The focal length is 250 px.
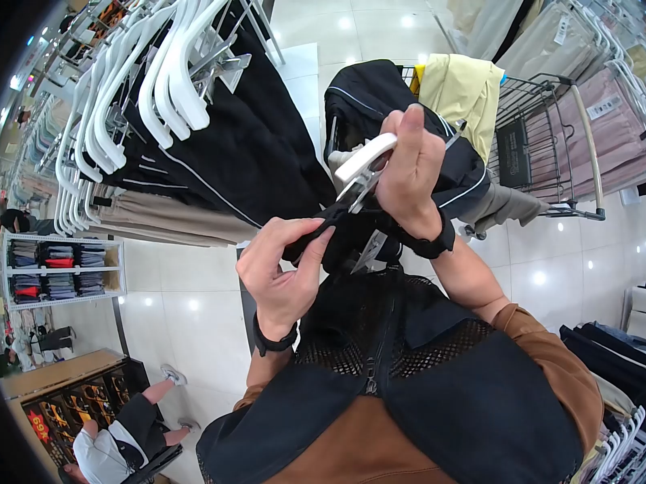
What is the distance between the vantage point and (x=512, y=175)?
66.8cm

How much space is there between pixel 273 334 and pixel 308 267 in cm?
9.8

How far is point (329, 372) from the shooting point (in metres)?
0.236

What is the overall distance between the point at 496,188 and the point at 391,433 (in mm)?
620

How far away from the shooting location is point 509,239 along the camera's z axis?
1.258 metres

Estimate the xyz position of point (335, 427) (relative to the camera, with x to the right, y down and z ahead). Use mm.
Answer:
(6, 150, 160)

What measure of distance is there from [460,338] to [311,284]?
0.169 metres

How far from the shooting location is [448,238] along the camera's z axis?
24.0 cm

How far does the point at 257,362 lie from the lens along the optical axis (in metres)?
0.318

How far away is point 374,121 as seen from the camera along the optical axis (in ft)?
2.212

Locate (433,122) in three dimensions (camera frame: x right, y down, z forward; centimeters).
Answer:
(34.5, -39.0, 67.5)

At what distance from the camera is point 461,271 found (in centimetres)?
27.1

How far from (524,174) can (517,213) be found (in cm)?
21.1

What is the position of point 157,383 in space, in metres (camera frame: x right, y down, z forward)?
(-1.581, 1.281, 1.635)

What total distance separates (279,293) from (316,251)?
0.166ft

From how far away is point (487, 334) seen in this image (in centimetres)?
20.9

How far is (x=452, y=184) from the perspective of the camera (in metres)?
0.541
